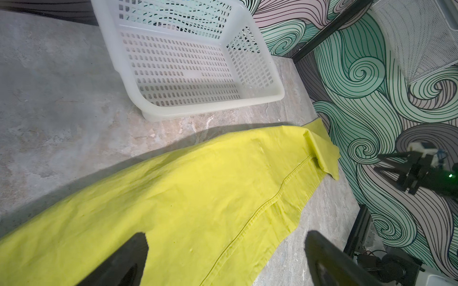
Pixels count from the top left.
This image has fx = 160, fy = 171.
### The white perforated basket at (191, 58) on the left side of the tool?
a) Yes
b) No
a) Yes

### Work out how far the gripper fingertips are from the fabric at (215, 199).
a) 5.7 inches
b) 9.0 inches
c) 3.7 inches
b) 9.0 inches

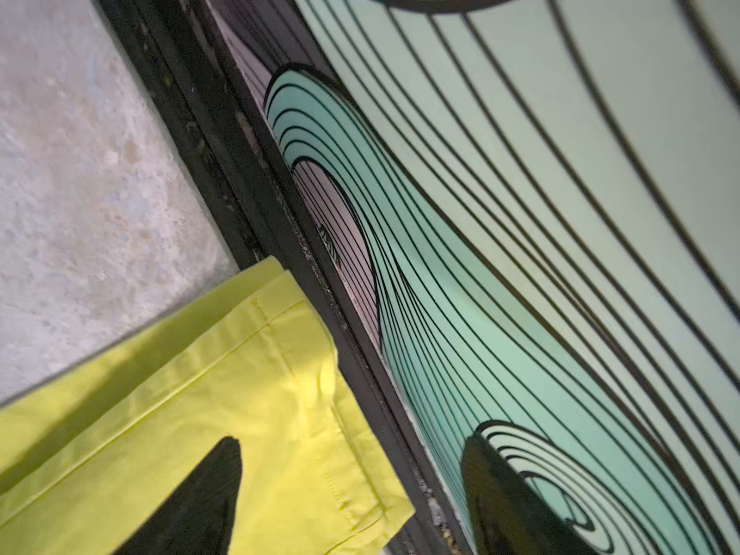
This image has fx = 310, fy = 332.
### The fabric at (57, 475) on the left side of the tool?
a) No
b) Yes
b) Yes

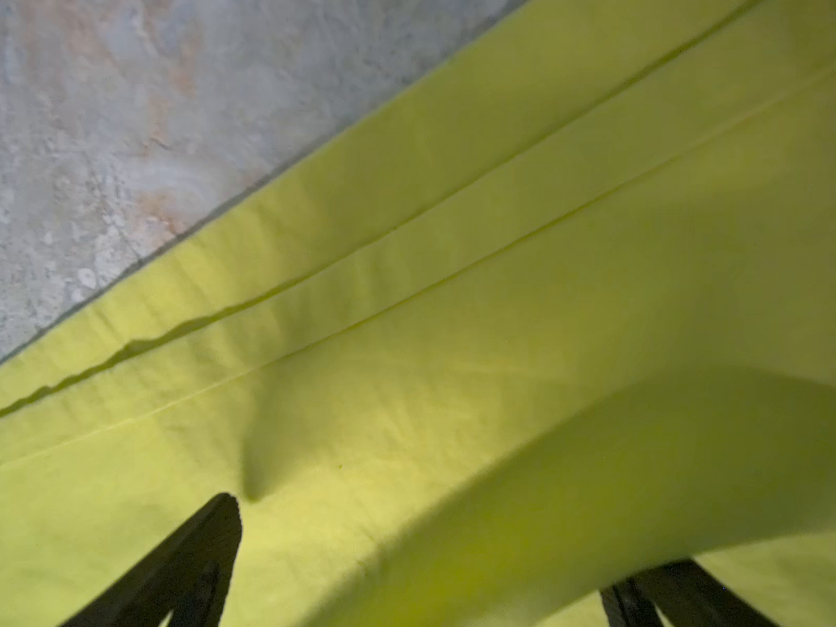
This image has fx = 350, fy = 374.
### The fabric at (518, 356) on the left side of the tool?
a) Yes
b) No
b) No

